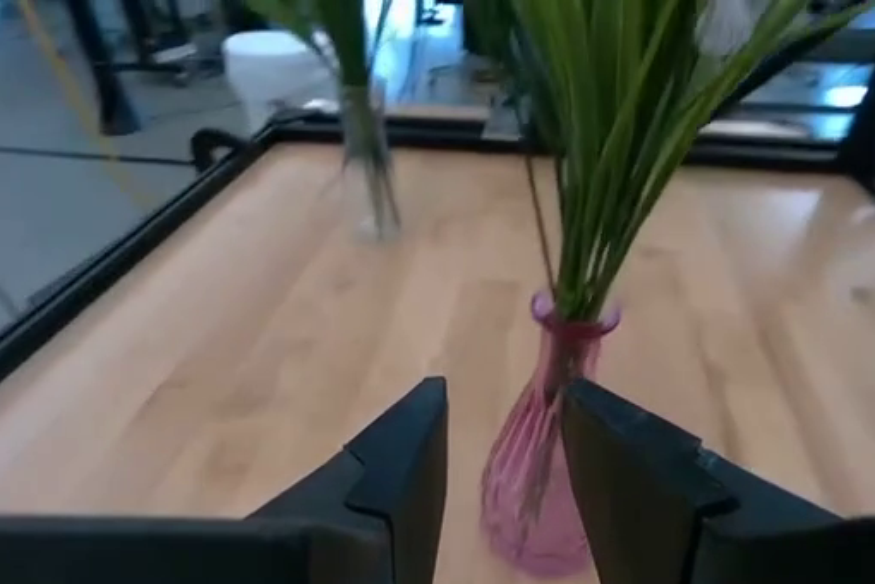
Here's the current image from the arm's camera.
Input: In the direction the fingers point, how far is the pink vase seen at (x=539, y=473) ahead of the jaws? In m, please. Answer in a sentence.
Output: In the pointing direction, the distance still to close between the jaws and the pink vase seen at (x=539, y=473) is 0.116 meters.
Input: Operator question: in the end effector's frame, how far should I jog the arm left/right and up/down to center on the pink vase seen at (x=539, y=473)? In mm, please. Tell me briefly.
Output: Move 28 millimeters to the right and 98 millimeters down.
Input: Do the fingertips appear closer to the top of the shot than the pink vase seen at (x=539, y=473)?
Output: Yes.
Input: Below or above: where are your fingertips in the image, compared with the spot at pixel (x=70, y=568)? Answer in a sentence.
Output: In the image, the fingertips are above the spot at pixel (x=70, y=568).
